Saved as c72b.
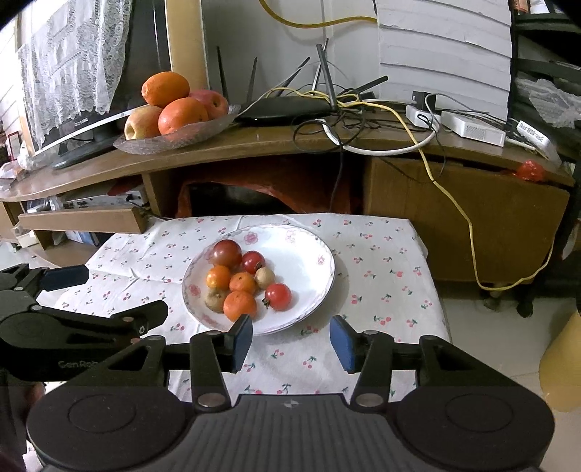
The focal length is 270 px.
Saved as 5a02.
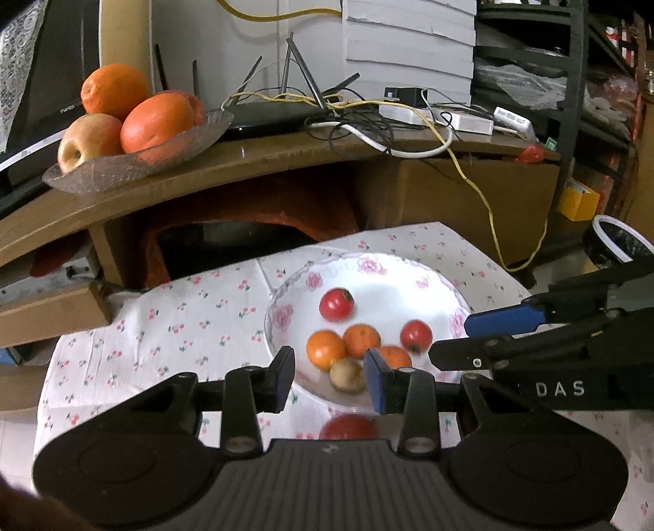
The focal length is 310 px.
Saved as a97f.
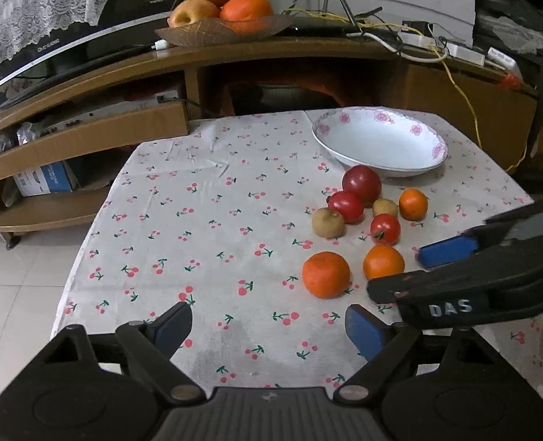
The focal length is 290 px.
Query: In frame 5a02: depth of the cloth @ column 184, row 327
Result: Somewhere near 293 millimetres.
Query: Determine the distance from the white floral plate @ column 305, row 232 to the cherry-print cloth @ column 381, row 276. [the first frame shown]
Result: Around 114 millimetres, point to point.
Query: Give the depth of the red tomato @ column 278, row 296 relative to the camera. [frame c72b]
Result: Its depth is about 285 millimetres.
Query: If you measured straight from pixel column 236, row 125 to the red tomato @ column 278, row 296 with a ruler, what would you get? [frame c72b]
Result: Looks like 386 millimetres.
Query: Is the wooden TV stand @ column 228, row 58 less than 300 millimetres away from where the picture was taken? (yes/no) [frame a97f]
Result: No
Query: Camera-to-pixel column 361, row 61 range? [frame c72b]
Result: Roughly 564 millimetres from the viewpoint.
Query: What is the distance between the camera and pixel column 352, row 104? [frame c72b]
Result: Roughly 432 millimetres from the viewpoint.
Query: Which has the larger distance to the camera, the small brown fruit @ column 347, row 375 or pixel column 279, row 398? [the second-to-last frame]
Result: The small brown fruit @ column 347, row 375 is the farther one.
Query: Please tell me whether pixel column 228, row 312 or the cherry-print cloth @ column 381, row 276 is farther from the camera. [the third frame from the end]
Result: Probably the cherry-print cloth @ column 381, row 276.
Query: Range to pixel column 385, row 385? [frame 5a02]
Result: Its depth is about 110 millimetres.
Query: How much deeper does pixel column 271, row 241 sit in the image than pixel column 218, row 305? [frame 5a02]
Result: Pixel column 271, row 241 sits 129 millimetres further back.
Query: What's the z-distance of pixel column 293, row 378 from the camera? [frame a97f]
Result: Maybe 163 millimetres.
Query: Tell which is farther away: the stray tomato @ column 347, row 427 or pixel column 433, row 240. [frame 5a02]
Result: Looks like pixel column 433, row 240.
